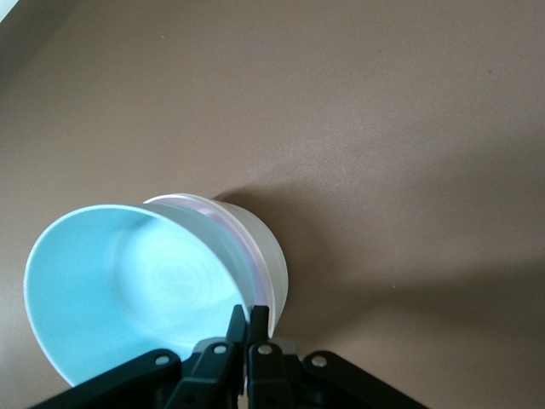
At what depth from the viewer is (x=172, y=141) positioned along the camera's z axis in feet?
0.84

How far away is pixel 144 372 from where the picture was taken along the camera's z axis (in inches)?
4.06

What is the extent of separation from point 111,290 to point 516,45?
25.0 centimetres

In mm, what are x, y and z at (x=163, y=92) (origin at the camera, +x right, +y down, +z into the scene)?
(-87, -88, 256)

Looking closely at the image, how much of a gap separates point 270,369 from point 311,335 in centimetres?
12.4

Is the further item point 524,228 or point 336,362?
point 524,228

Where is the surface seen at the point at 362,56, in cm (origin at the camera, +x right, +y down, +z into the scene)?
(5.1, -8.6, 19.0)

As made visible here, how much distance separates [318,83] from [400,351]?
6.68 inches

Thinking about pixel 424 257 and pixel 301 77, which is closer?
pixel 424 257

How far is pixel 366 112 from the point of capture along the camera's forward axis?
192mm

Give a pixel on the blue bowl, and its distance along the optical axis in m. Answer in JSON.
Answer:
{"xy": [128, 280], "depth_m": 0.192}

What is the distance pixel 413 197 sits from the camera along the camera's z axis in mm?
185

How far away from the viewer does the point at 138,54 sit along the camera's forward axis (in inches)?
10.36

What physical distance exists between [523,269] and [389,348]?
85 mm

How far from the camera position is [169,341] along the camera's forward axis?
0.20 metres

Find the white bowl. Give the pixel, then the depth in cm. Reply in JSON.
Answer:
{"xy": [265, 256], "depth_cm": 18.8}

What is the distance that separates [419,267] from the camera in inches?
7.40

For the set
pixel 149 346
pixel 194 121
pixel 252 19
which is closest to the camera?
pixel 149 346

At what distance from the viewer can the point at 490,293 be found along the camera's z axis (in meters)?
0.17
